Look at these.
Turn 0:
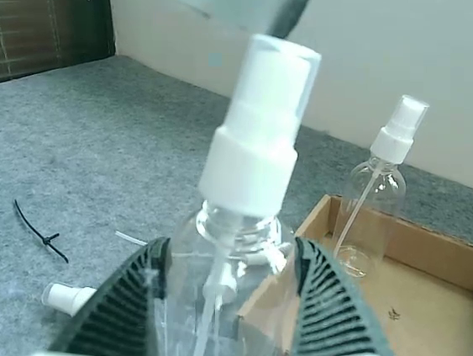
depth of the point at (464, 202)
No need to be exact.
400 millimetres
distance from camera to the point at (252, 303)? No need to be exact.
109 millimetres
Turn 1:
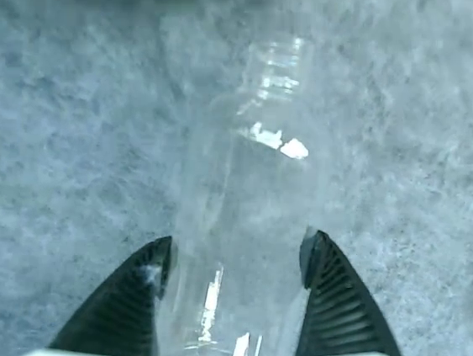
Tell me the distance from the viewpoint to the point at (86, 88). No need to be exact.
130 millimetres
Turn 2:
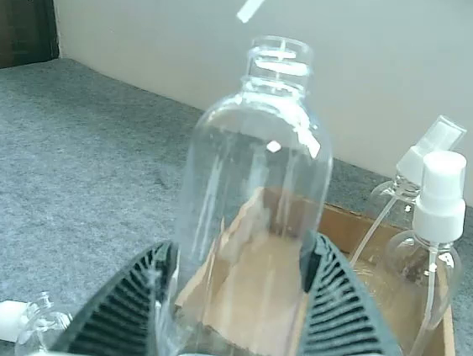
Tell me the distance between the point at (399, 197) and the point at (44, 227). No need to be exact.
280 millimetres
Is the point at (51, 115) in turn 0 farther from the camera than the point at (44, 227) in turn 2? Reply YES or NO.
YES
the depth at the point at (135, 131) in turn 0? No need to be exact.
497 millimetres
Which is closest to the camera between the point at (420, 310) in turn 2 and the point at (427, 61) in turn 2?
the point at (420, 310) in turn 2
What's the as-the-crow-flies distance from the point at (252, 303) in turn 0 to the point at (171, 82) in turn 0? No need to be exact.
582 millimetres
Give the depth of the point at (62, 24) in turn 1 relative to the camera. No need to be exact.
125 millimetres
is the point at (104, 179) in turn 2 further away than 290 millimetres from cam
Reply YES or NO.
YES
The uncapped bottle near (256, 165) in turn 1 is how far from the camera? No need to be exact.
129 millimetres
